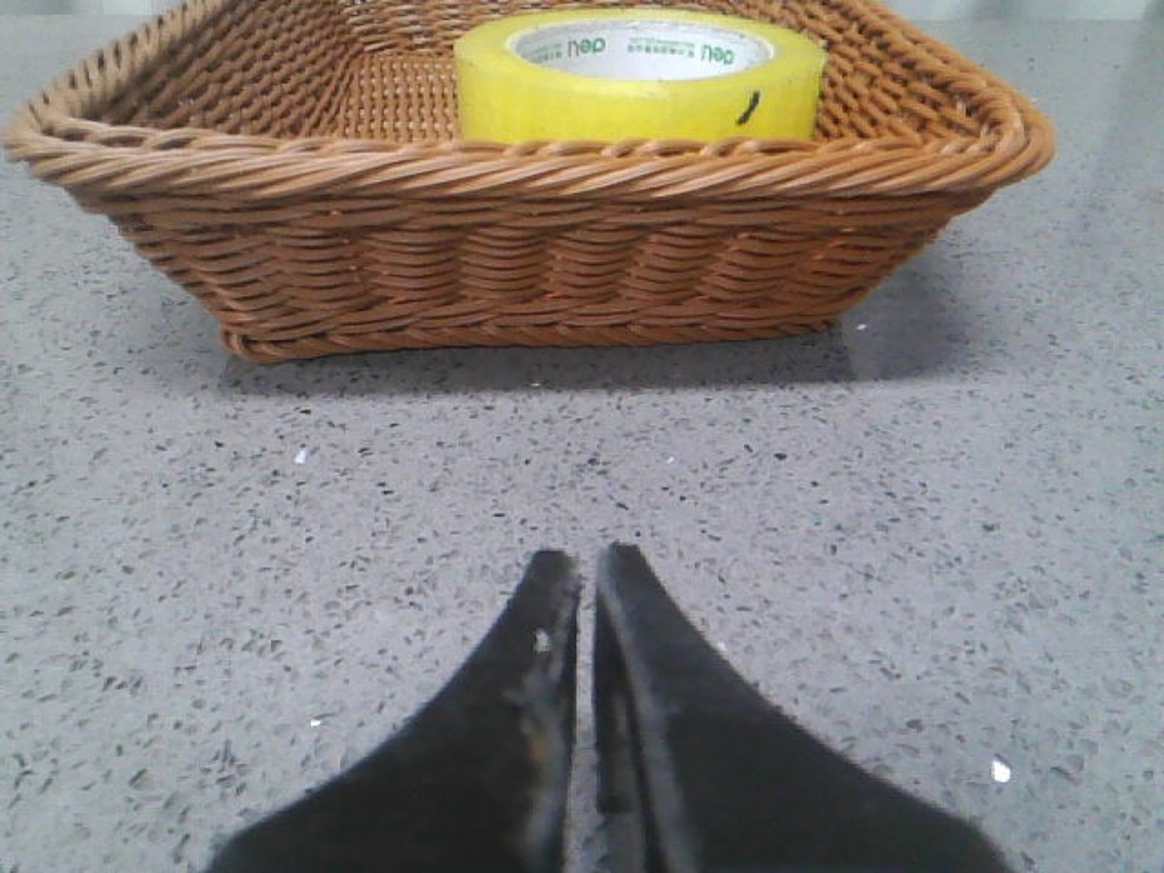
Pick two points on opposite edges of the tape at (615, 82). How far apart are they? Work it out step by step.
Real span ≈ 10.3 cm
Edges: (457, 75), (821, 72)
Apparent span = √((821 − 457)² + (75 − 72)²) = 364 px
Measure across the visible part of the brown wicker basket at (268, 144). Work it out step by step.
Real span ≈ 20.7 cm
Edges: (42, 180), (1017, 180)
Apparent span = 1017 − 42 = 975 px
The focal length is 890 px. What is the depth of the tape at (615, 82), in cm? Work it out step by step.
Depth = focal length × real span ÷ apparent span = 890 × 10.3 ÷ 364 = 25.2 cm
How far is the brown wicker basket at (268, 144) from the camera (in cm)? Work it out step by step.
Depth = focal length × real span ÷ apparent span = 890 × 20.7 ÷ 975 = 18.9 cm
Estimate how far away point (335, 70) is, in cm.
40.8
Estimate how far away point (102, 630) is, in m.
0.169
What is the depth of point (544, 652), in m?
0.083
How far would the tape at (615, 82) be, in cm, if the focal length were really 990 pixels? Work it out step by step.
Depth = focal length × real span ÷ apparent span = 990 × 10.3 ÷ 364 = 28.0 cm
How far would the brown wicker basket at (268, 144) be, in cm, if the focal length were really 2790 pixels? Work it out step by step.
Depth = focal length × real span ÷ apparent span = 2790 × 20.7 ÷ 975 = 59.2 cm
